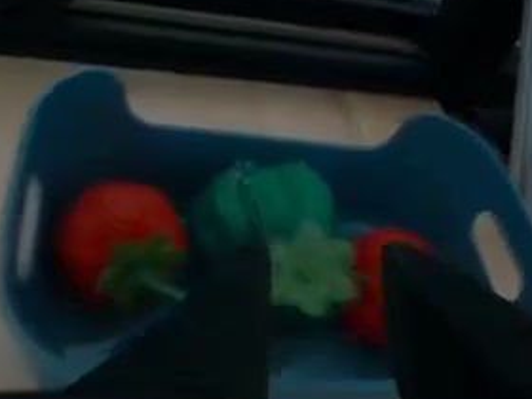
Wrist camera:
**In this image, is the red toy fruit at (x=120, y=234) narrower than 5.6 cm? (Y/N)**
Y

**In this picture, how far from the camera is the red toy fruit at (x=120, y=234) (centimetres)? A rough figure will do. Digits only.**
19

